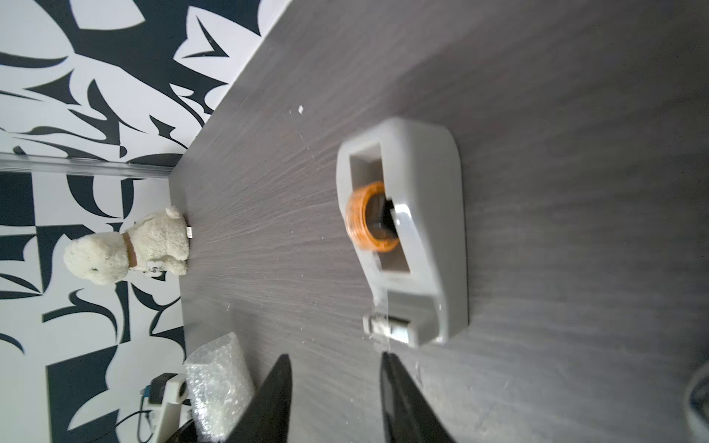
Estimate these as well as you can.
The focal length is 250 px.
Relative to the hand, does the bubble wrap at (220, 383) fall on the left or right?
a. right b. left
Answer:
b
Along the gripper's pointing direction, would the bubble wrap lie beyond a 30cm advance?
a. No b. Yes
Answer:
a
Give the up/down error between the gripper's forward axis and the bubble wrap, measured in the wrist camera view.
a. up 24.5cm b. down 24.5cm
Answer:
b
